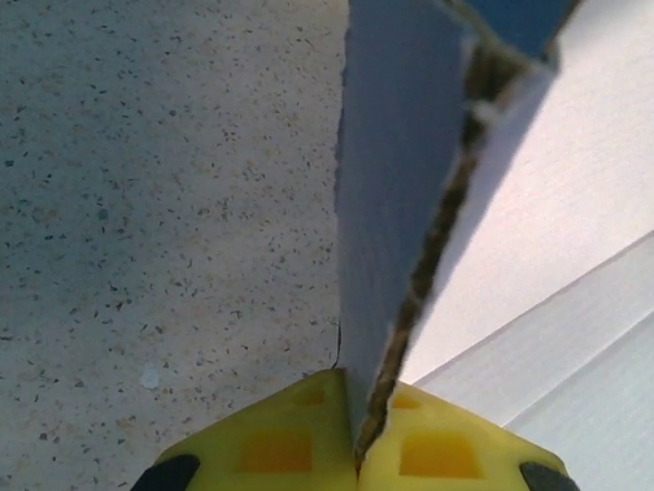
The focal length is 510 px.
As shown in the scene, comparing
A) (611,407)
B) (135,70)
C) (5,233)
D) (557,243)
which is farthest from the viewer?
(135,70)

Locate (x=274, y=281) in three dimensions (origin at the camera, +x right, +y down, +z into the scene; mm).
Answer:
(-26, 17, 254)

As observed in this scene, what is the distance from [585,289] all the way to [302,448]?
0.142m

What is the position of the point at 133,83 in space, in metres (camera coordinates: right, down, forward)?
(-0.092, -0.077, 0.241)

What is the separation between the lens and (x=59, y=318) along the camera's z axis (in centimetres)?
19.9

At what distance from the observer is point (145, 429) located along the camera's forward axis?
0.205 m

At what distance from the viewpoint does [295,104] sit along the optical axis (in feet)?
0.957

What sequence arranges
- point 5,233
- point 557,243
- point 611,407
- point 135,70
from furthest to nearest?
point 135,70, point 5,233, point 611,407, point 557,243

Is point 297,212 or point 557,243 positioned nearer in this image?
point 557,243

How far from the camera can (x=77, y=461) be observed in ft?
0.624

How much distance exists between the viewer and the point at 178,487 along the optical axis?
5.9 centimetres

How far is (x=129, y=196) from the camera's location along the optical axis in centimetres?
22.6

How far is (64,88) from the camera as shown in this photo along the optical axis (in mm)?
223

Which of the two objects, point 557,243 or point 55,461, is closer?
point 557,243

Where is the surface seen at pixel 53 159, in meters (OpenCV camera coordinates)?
(-0.114, -0.036, 0.213)

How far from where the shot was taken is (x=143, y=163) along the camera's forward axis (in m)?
0.234

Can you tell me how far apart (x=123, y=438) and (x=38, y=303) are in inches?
2.40

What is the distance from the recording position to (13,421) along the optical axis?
0.184 metres

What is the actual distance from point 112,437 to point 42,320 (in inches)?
2.03

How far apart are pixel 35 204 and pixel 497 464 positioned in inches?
7.98

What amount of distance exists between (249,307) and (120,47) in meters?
0.139

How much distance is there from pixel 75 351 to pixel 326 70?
0.212 meters
